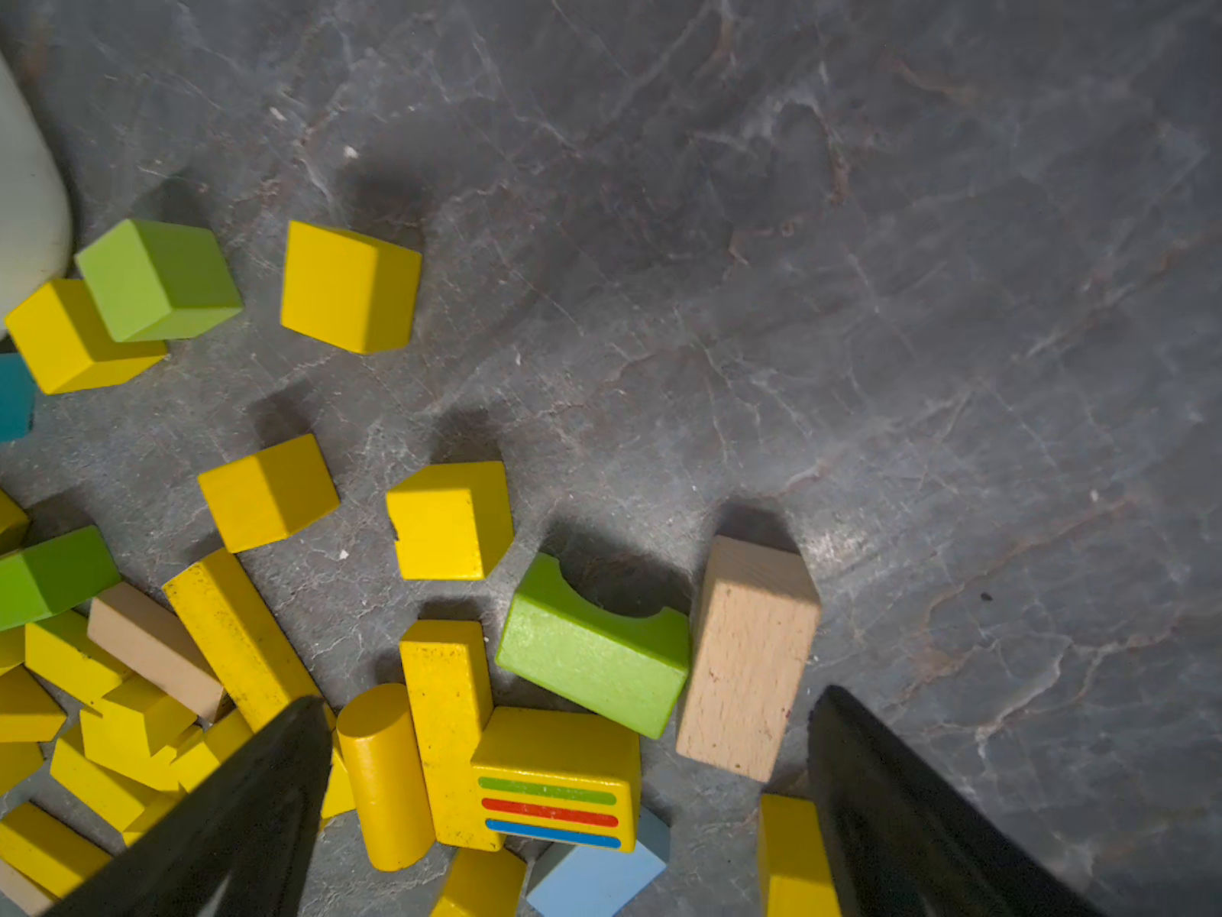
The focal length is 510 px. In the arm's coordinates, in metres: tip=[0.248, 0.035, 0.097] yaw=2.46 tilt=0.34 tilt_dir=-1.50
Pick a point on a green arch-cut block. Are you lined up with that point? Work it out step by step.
Green arch-cut block: at (591, 646)
Where the gripper would land: (627, 540)
Error right in the picture: about -0.007 m
Error up in the picture: about -0.022 m
Picture right, in the arm's axes = (cos(yaw), sin(yaw)) = (cos(2.46), sin(2.46)) = (-0.777, 0.630)
Picture up, in the arm's axes = (-sin(yaw), cos(yaw)) = (-0.630, -0.777)
Move = error right * picture right + error up * picture up = -0.007 * (-0.777, 0.630) + (-0.022) * (-0.630, -0.777) = (0.019, 0.013) m
New position = tip + move = (0.248, 0.035) + (0.019, 0.013) = (0.267, 0.048) m
Distance to move = sqrt(0.019^2 + 0.013^2) = 0.023 m
Lined up (within 0.02 m)? 0.023 >= 0.02, so no
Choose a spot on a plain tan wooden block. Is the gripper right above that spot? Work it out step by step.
Plain tan wooden block: at (746, 659)
Where the gripper would land: (627, 540)
Error right in the picture: about 0.039 m
Error up in the picture: about -0.018 m
Picture right, in the arm's axes = (cos(yaw), sin(yaw)) = (cos(2.46), sin(2.46)) = (-0.777, 0.630)
Picture up, in the arm's axes = (-sin(yaw), cos(yaw)) = (-0.630, -0.777)
Move = error right * picture right + error up * picture up = 0.039 * (-0.777, 0.630) + (-0.018) * (-0.630, -0.777) = (-0.019, 0.039) m
New position = tip + move = (0.248, 0.035) + (-0.019, 0.039) = (0.229, 0.074) m
Distance to move = sqrt((-0.019)^2 + 0.039^2) = 0.043 m
Lined up (within 0.02 m)? 0.043 >= 0.02, so no
